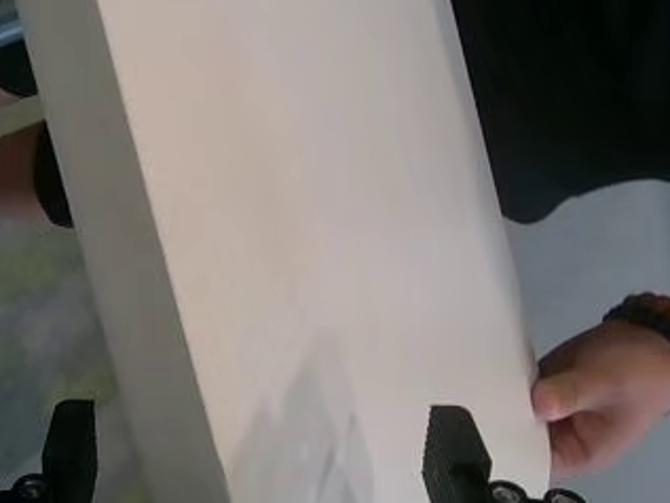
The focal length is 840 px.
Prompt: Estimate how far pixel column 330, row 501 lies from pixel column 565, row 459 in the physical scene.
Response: ~13.7 inches

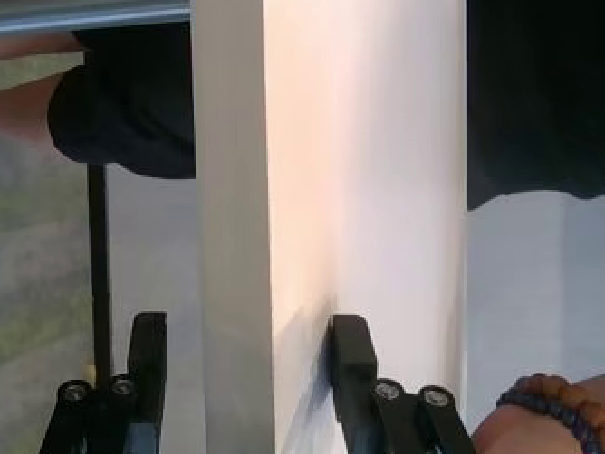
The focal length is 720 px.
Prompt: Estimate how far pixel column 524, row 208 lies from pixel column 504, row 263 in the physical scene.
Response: ~3.6 inches

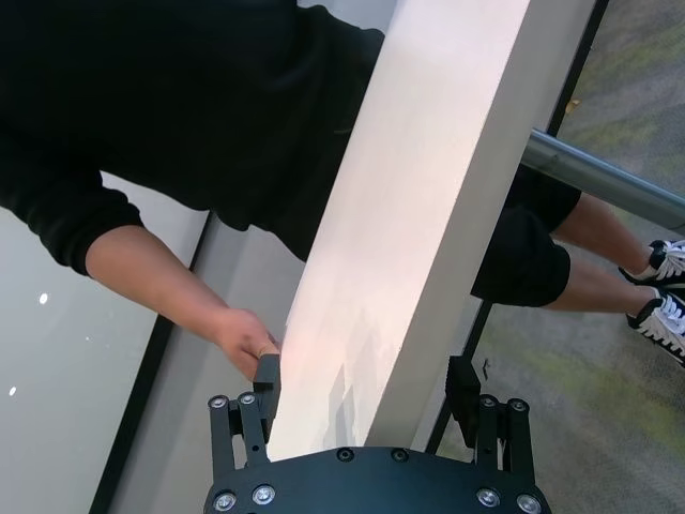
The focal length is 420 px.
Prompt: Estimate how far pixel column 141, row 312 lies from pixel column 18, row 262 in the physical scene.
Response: ~14.2 inches

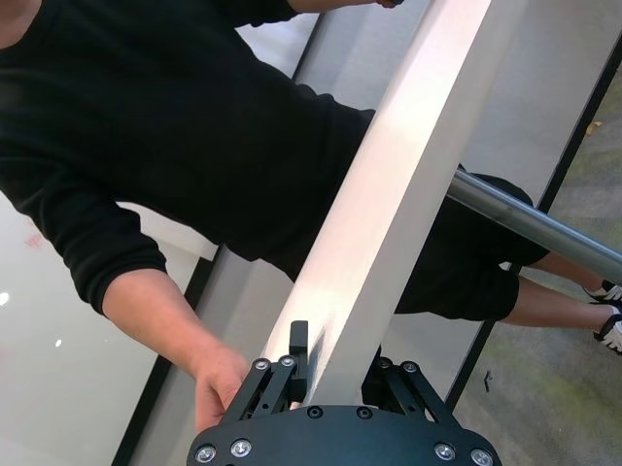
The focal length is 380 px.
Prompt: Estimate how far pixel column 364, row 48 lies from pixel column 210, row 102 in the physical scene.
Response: ~34.2 inches

